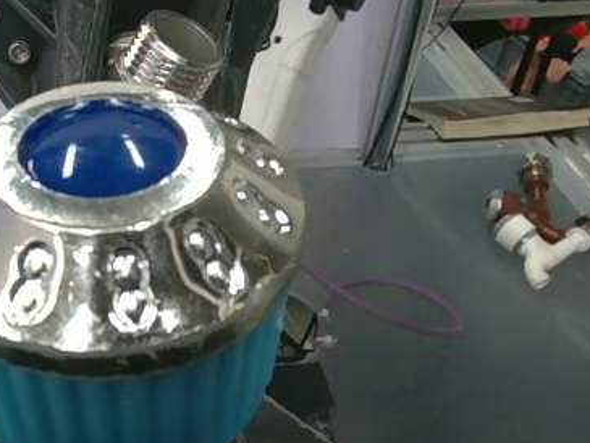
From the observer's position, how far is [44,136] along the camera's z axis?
0.066 meters

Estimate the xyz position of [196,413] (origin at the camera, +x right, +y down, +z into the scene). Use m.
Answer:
(-0.010, 0.020, 0.070)

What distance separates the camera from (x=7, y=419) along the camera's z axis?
68 mm

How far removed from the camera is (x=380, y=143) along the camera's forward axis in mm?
912

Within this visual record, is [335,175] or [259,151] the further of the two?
[335,175]

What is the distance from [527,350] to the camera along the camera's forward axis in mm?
738

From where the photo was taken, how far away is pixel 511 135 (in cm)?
102.1

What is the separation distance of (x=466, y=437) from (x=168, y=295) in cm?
63.7

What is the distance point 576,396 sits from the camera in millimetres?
701

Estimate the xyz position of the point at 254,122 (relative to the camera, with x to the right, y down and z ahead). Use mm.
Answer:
(-35, -81, 584)

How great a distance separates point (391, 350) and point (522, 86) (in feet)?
4.894

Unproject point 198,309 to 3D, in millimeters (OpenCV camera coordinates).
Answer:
(-8, 8, 59)

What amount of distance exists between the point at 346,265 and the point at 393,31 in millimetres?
266

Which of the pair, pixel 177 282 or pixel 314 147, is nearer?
pixel 177 282

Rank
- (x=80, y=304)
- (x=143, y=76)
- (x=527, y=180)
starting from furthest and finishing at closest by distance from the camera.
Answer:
(x=527, y=180)
(x=143, y=76)
(x=80, y=304)

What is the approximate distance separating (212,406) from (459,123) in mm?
975

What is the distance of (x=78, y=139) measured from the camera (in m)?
0.067

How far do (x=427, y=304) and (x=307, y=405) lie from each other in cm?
19.1

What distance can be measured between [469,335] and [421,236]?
0.480 feet

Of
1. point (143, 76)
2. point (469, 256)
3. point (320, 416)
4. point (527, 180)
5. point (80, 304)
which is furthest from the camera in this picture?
point (527, 180)

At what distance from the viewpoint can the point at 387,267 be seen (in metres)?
0.802

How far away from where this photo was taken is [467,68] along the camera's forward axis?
1222 mm

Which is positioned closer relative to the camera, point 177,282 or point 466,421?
point 177,282
